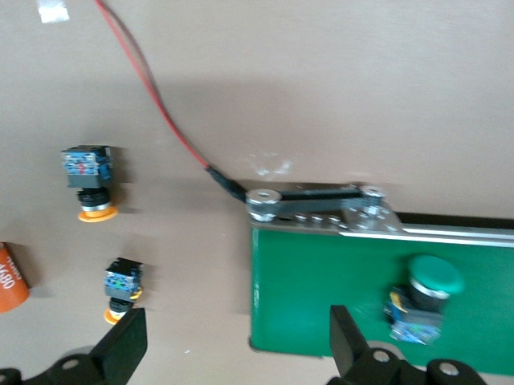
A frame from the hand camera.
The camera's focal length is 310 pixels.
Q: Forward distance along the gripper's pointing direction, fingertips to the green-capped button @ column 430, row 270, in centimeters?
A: approximately 9.6 centimeters
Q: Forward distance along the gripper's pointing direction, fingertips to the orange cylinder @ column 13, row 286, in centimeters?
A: approximately 21.9 centimeters
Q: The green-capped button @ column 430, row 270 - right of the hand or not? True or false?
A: true
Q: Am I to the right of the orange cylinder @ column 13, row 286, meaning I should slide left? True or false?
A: true
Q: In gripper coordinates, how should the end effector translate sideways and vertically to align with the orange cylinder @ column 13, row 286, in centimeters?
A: 30.1 centimeters to the left and 7.2 centimeters down
